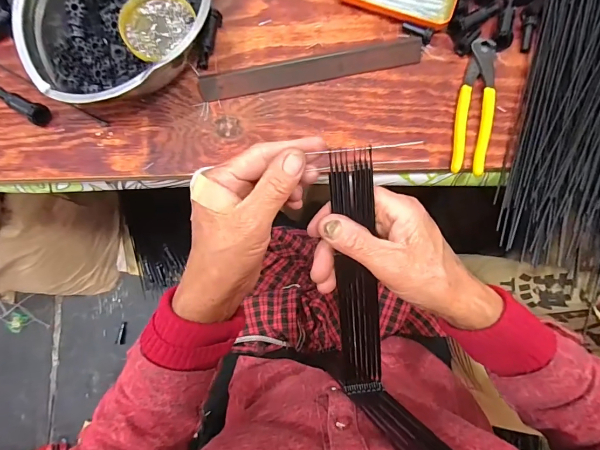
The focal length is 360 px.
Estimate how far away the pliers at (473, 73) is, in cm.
42.9
